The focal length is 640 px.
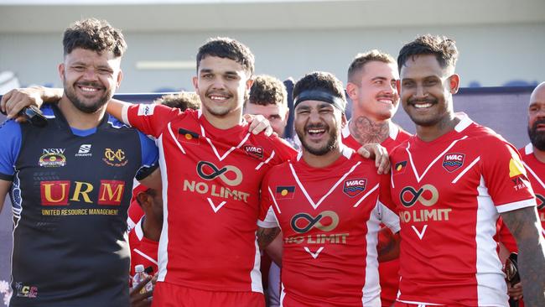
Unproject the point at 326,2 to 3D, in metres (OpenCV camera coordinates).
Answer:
(1.05, -2.94, 12.52)

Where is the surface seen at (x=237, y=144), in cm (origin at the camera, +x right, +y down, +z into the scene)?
(-22, -5, 402)

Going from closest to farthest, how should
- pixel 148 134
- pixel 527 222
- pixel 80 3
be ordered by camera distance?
pixel 527 222 < pixel 148 134 < pixel 80 3

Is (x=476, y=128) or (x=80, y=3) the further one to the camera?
(x=80, y=3)

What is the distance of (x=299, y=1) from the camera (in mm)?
12539

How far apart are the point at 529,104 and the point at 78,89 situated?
10.2 ft

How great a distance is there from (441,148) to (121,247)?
190 centimetres

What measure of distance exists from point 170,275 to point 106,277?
38cm

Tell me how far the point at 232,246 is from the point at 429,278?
1.16 meters

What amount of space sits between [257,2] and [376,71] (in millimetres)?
7921

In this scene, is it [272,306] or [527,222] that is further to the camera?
[272,306]

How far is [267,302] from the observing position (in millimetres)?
4625

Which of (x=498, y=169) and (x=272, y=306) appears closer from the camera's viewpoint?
(x=498, y=169)

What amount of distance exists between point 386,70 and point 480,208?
6.88 ft

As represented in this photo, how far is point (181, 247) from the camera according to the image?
12.5 feet

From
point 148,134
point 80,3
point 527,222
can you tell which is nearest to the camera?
point 527,222

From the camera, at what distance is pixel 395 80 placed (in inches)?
204

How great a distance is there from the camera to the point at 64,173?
3.58m

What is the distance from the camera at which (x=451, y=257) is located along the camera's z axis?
3357 mm

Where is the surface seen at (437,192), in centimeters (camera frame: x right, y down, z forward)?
(88, 21, 345)

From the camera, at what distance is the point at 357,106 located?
5160 millimetres

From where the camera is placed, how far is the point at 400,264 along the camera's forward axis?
3.63 metres

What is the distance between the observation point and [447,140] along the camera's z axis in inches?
141
